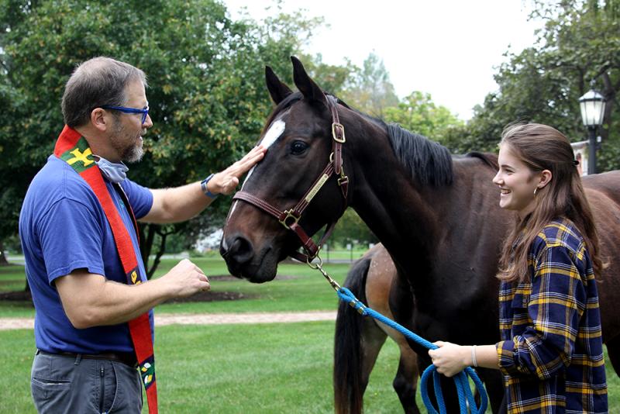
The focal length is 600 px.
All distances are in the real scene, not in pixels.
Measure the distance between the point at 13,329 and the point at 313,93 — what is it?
1082 cm

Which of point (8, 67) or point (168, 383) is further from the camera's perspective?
point (8, 67)

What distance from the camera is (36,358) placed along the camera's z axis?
2250mm

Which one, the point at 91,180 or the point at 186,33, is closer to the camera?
the point at 91,180

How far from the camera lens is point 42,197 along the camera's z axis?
208cm

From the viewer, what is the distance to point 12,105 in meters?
14.2

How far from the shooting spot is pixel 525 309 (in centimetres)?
214

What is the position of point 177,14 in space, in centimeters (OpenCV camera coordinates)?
(-347, -506, 1580)

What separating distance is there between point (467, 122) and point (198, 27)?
7.51 meters

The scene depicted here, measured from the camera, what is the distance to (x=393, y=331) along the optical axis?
15.4 ft

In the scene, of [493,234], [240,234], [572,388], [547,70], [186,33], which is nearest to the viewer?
[572,388]

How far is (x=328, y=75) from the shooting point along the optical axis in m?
28.2

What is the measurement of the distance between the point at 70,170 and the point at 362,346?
3.32 meters

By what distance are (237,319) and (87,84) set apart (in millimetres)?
11746

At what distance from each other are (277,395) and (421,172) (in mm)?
4005

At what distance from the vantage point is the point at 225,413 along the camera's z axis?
5.75 metres

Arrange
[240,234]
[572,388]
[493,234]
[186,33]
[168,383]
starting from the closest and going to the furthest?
[572,388] < [240,234] < [493,234] < [168,383] < [186,33]

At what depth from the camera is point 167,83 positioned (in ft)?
46.5

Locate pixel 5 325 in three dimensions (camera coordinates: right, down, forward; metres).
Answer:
(-6.37, 2.47, 12.58)

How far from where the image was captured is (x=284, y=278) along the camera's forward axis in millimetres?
28156

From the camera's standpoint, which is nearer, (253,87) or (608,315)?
(608,315)

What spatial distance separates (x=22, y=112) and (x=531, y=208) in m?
14.8

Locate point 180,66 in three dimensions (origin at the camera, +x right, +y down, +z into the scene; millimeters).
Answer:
(-3177, -3443, 14734)
